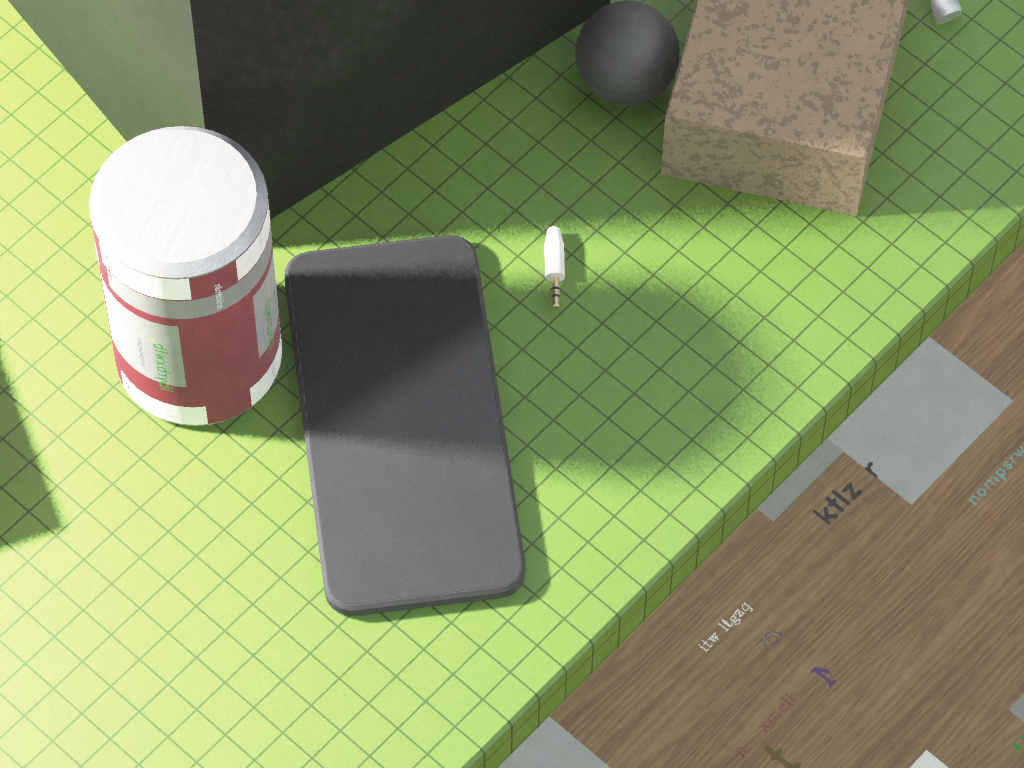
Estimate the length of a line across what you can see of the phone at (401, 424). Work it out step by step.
Physical span ≈ 7.7 cm
Edge pixels: (305, 437), (501, 412)
Apparent span = √((501 - 305)² + (437 - 412)²) = 198 px
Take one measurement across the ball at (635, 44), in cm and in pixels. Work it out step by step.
Physical span ≈ 4.2 cm
Edge pixels: (590, 89), (664, 16)
Apparent span = √((664 - 590)² + (89 - 16)²) = 104 px
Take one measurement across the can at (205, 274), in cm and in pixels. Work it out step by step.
Physical span ≈ 6.4 cm
Edge pixels: (102, 284), (274, 268)
Apparent span = √((274 - 102)² + (284 - 268)²) = 173 px
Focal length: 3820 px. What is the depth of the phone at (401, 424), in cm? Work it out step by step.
Depth = focal length · physical span / apparent span = 3820 · 7.7 / 198 = 148.6 cm
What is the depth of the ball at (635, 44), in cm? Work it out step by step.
Depth = focal length · physical span / apparent span = 3820 · 4.2 / 104 = 154.3 cm
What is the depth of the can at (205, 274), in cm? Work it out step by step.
Depth = focal length · physical span / apparent span = 3820 · 6.4 / 173 = 141.3 cm
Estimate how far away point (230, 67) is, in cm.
144.0
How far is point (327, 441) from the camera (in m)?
1.49
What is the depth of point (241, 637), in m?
1.46
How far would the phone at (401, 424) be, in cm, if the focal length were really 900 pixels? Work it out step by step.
Depth = focal length · physical span / apparent span = 900 · 7.7 / 198 = 35.0 cm
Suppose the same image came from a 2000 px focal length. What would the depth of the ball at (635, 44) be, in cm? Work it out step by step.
Depth = focal length · physical span / apparent span = 2000 · 4.2 / 104 = 80.8 cm
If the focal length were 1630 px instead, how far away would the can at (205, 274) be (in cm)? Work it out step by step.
Depth = focal length · physical span / apparent span = 1630 · 6.4 / 173 = 60.3 cm
